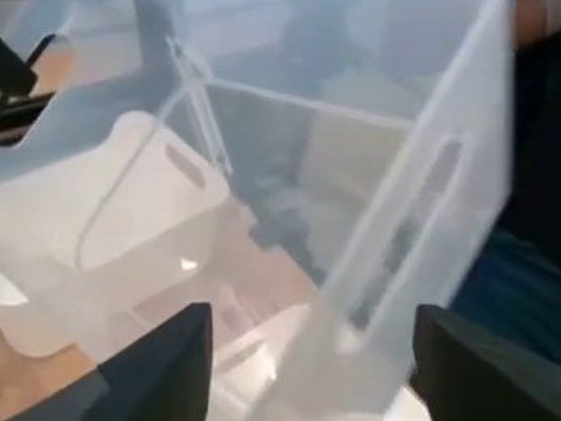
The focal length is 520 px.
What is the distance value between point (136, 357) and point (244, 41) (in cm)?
17.6

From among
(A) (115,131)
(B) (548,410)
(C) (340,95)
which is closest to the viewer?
(B) (548,410)

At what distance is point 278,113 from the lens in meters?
0.227

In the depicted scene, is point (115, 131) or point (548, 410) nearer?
point (548, 410)

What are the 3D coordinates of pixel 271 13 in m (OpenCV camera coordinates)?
(-0.004, -0.079, 0.214)

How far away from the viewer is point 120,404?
6.4cm

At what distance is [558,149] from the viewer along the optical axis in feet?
2.070

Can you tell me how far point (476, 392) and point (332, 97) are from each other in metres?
0.148

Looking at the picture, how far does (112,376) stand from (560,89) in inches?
25.86

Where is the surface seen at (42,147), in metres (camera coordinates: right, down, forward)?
(-0.104, -0.027, 0.226)

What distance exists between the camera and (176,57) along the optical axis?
0.832 ft

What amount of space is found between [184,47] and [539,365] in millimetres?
217

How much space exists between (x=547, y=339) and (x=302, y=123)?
56.7cm

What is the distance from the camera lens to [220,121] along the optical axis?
249mm

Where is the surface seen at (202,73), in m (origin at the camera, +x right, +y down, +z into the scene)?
(-0.037, -0.064, 0.249)

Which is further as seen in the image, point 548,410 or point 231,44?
point 231,44

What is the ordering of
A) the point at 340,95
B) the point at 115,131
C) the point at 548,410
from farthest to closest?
1. the point at 115,131
2. the point at 340,95
3. the point at 548,410

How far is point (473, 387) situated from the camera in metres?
0.080

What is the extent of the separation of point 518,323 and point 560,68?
0.308 m

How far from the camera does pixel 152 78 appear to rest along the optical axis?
251mm

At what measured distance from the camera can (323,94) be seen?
0.211m

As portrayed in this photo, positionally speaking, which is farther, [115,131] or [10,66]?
[115,131]

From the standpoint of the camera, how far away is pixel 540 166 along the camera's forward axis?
2.169 ft
